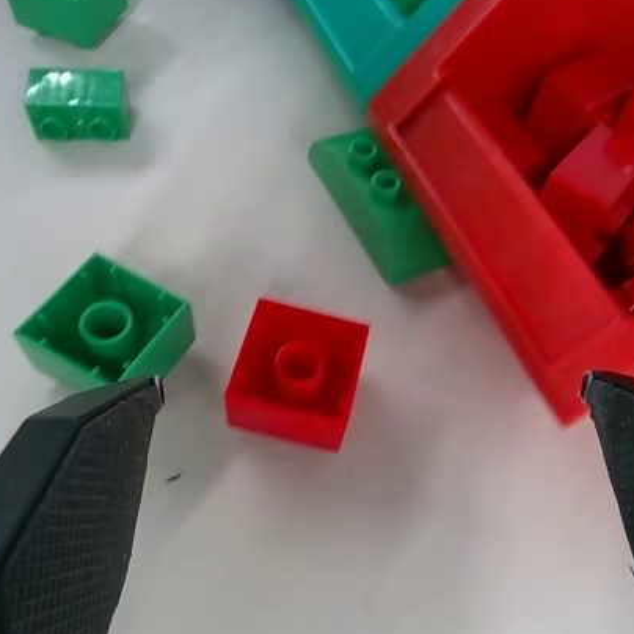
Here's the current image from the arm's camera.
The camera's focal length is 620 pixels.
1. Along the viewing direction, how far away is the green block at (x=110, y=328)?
16.3 cm
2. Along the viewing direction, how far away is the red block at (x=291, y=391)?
15.8 cm
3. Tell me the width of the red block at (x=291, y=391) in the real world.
3.1 cm
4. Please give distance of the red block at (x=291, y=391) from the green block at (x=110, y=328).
5.1 cm
